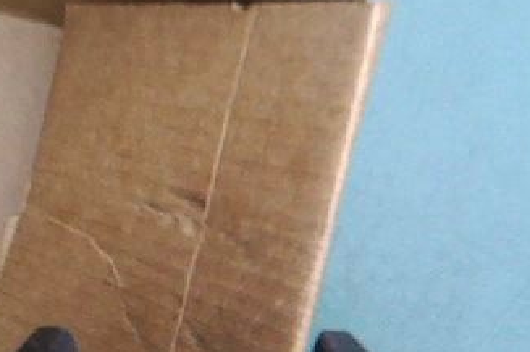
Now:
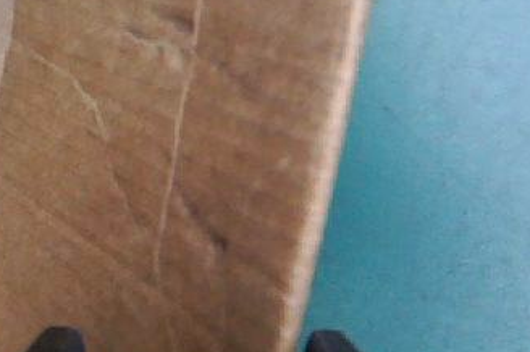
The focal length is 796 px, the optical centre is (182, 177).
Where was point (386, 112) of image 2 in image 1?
hidden
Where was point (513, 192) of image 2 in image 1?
out of view
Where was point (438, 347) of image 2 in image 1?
out of view
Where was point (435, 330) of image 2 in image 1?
out of view
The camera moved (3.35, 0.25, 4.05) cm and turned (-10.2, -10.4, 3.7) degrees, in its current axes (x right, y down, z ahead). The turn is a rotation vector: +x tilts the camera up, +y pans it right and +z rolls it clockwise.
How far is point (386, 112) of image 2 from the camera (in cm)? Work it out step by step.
Same point in image 1: hidden, so can't triangulate
Depth ≈ 20.4 cm
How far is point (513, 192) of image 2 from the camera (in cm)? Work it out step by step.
Same point in image 1: out of view, so can't triangulate
Depth ≈ 20.1 cm
